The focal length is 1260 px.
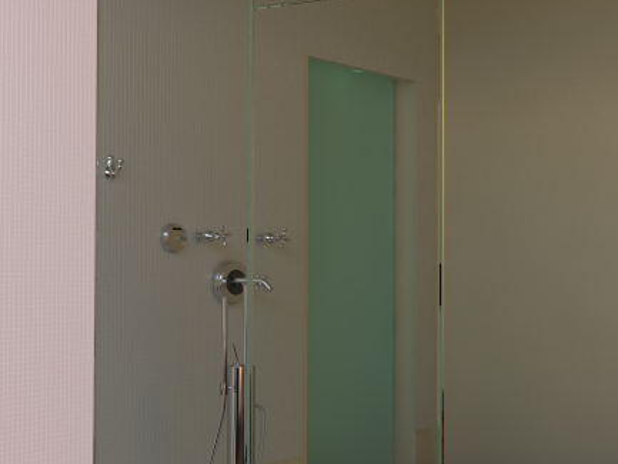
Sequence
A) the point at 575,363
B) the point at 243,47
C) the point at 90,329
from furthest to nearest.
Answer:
the point at 90,329
the point at 243,47
the point at 575,363

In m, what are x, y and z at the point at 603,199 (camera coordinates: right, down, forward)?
(0.77, -0.09, 3.32)

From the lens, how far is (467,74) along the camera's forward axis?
11.7ft

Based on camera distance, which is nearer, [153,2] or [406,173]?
[406,173]

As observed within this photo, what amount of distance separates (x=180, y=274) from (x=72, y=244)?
1.36 feet

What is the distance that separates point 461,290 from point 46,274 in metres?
1.44

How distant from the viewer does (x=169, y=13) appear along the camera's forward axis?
4214mm

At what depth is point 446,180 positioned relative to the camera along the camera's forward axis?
3.59 m

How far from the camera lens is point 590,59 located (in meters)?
3.36

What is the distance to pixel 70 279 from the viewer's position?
4266mm

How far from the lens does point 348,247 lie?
12.4 feet

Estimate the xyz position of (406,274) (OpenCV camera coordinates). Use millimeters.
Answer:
(281, 124, 3655)

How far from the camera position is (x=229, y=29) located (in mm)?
4065

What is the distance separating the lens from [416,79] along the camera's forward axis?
3.66 m

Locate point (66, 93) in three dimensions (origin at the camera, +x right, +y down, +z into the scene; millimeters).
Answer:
(-816, -466, 4269)

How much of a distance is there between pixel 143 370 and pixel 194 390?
23cm

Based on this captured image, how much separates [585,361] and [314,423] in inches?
35.5

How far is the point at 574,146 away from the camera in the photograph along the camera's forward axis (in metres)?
3.37

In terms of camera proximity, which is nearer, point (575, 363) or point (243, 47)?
point (575, 363)

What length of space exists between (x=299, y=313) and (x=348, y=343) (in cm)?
20

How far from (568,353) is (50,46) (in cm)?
200

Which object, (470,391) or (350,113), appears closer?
(470,391)

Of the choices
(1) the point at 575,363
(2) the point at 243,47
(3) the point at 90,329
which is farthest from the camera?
(3) the point at 90,329
